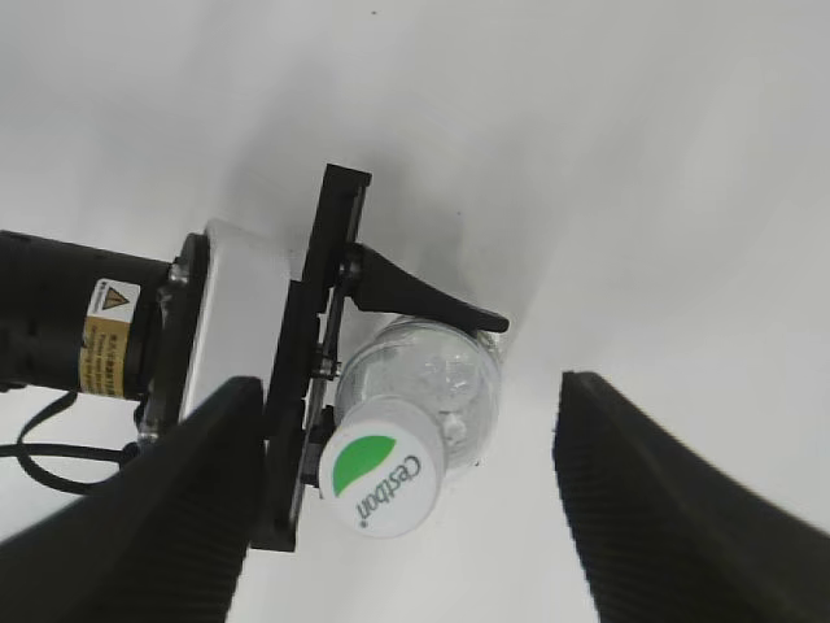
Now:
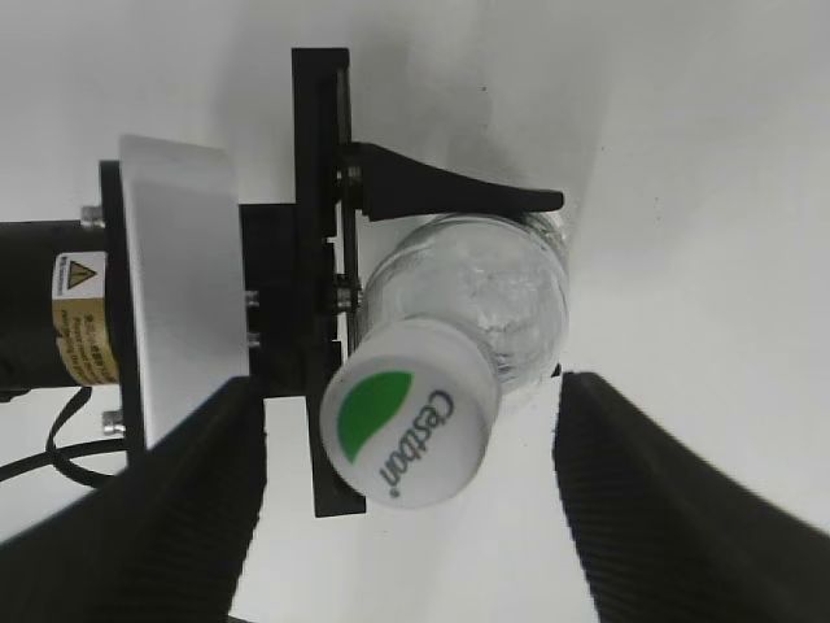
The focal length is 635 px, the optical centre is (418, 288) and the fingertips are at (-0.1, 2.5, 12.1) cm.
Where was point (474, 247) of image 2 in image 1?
[436, 350]
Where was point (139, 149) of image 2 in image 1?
[227, 234]
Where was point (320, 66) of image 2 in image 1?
[347, 183]
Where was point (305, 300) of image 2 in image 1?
[299, 362]
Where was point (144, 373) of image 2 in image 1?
[190, 396]
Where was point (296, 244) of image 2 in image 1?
[298, 316]
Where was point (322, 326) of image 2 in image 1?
[302, 385]
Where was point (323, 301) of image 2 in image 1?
[310, 366]
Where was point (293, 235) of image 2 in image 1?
[297, 308]
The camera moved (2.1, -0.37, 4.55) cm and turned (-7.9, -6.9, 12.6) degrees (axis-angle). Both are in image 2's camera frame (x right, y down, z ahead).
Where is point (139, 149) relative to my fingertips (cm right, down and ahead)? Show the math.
Same point in image 1: (227, 234)
Lens distortion: small
Corrected for the turn = (227, 234) rotated by (7.9, 6.9, -12.6) degrees = (288, 182)
Parallax in x = 288 - 139 = 149 px
Pixels from centre = 288 - 418 = -130 px
Depth = (focal length · move right - pixels from centre · move ahead) / parallax = (635 · 2.1 - (-130) · 4.55) / 149 = (1333.5 - (-591.5)) / 149 = 1925 / 149 = 12.9 cm
Right of the camera = (x - centre x) · depth / focal length = (139 - 418) · 12.9 / 635 = -5.7 cm
Down from the camera = (y - centre y) · depth / focal length = (149 - 288) · 12.9 / 635 = -2.8 cm
Offset = (right, down, depth) - fingertips = (-5.7, -2.8, 12.9) - (-0.1, 2.5, 12.1) = (-5.6, -5.3, 0.8) cm
Would closing now pinch that exact spot? no
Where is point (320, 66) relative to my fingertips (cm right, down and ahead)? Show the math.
Same point in image 1: (347, 183)
Lens distortion: small
Corrected for the turn = (347, 183) rotated by (7.9, 6.9, -12.6) degrees = (391, 103)
Parallax in x = 391 - 320 = 71 px
Pixels from centre = 391 - 418 = -27 px
Depth = (focal length · move right - pixels from centre · move ahead) / parallax = (635 · 2.1 - (-27) · 4.55) / 71 = (1333.5 - (-122.85)) / 71 = 1456.35 / 71 = 20.5 cm
Right of the camera = (x - centre x) · depth / focal length = (320 - 418) · 20.5 / 635 = -3.2 cm
Down from the camera = (y - centre y) · depth / focal length = (66 - 288) · 20.5 / 635 = -7.2 cm
Offset = (right, down, depth) - fingertips = (-3.2, -7.2, 20.5) - (-0.1, 2.5, 12.1) = (-3.1, -9.7, 8.4) cm
Would closing now pinch that exact spot? no
